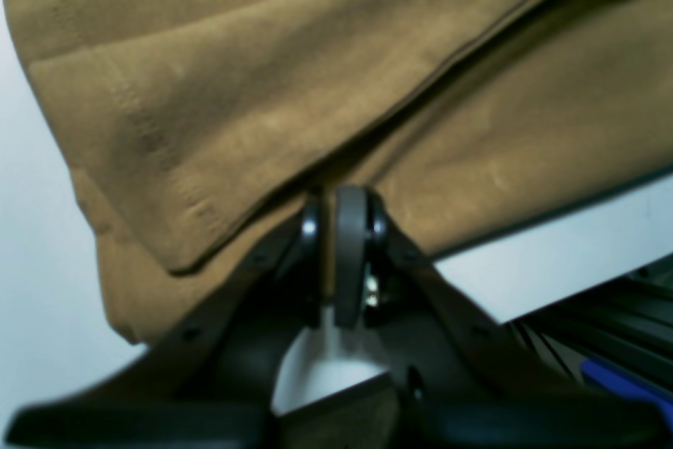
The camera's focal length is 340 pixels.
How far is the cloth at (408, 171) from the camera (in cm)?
12.6
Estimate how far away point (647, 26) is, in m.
0.124
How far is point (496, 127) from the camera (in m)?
0.127
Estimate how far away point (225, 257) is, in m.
0.117
